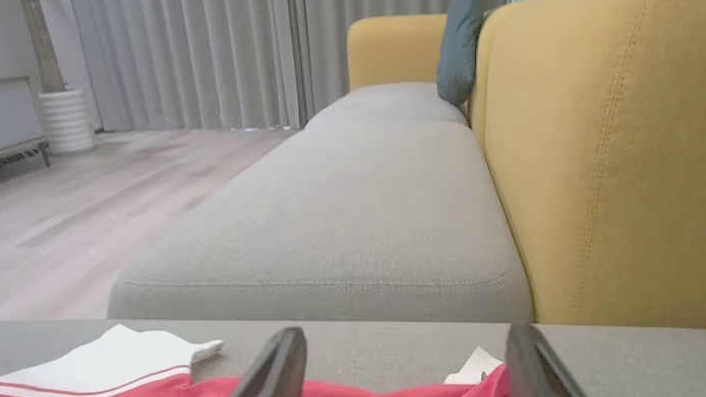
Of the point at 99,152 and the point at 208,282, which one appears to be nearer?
the point at 208,282

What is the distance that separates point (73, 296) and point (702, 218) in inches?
58.17

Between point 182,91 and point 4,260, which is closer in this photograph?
point 4,260

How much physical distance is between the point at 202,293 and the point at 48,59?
134.19 inches

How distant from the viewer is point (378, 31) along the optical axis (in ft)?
9.36

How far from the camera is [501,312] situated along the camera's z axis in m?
0.59

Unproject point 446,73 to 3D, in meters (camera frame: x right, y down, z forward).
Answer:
(0.341, -0.445, 1.913)

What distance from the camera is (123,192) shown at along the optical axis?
2.41 metres

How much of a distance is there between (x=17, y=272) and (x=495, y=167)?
4.829ft

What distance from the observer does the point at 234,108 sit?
3.96 metres

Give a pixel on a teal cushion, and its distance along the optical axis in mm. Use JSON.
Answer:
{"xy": [464, 16], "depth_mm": 1772}

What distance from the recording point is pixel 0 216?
2.21m

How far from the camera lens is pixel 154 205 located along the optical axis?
2.18 metres

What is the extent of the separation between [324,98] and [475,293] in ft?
11.04

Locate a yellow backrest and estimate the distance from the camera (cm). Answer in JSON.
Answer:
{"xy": [692, 129], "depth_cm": 44.0}

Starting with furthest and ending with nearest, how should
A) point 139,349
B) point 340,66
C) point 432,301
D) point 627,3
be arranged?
1. point 340,66
2. point 432,301
3. point 627,3
4. point 139,349

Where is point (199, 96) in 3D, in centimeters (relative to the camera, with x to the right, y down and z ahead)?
(-110.8, -71.4, 396.7)

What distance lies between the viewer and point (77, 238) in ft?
6.13

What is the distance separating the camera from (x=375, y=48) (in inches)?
112.90
